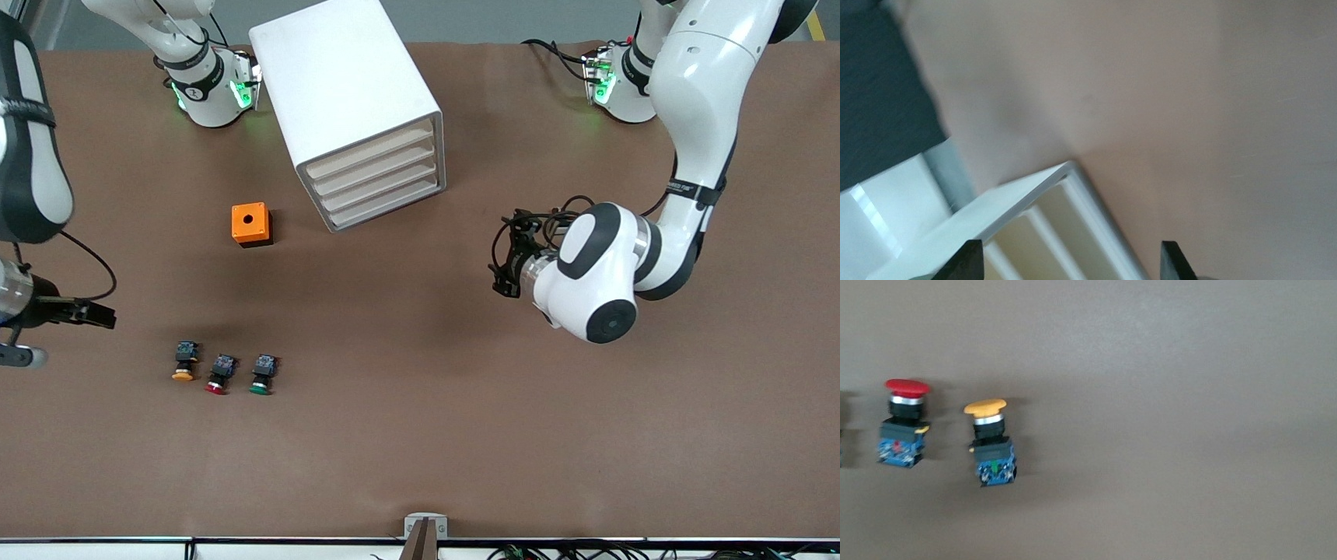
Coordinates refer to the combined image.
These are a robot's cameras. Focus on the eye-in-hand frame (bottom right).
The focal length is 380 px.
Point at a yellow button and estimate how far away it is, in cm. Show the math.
Location: (990, 443)
Opposite edges: (982, 401), (998, 483)
Size in pixels = √((998 − 982)² + (483 − 401)²) = 84 px
Actual size ≈ 7.9 cm
Distance = focal length × actual size ÷ size in pixels = 380 × 7.9 ÷ 84 = 35.7 cm
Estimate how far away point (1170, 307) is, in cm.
35.7
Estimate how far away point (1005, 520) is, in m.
0.394
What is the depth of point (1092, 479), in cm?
38.8
